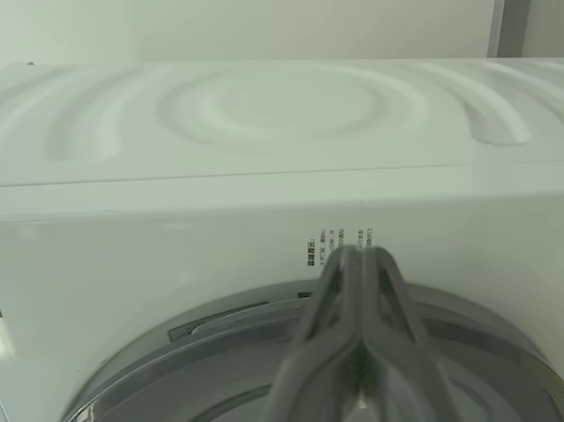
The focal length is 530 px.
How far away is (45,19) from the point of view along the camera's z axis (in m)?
0.81

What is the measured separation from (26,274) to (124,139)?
125 mm

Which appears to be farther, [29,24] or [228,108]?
[29,24]

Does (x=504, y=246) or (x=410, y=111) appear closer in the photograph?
(x=504, y=246)

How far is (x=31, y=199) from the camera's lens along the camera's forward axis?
32.9 cm

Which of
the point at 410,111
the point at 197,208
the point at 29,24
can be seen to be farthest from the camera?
the point at 29,24

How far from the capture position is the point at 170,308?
0.36 meters

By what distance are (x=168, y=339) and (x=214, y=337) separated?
35 mm

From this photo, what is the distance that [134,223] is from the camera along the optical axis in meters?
0.32

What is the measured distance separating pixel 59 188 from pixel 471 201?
10.16 inches

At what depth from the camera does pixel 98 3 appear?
2.654 feet

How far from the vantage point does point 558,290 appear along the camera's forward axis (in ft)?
1.18

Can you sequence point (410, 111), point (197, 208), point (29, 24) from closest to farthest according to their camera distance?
point (197, 208) < point (410, 111) < point (29, 24)

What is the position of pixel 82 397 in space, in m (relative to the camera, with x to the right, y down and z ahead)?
(-0.132, 0.125, 0.363)

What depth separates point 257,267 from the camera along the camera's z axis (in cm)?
34.4

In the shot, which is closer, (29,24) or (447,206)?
(447,206)

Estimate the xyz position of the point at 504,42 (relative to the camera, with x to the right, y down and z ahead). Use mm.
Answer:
(379, -290, 866)

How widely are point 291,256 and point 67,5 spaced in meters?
0.65

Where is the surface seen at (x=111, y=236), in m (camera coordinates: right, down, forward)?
(-0.101, 0.016, 0.325)

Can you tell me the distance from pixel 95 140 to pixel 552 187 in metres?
0.33

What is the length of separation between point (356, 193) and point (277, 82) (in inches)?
9.58

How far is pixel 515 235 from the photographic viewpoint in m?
0.34

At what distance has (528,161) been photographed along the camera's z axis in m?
0.37
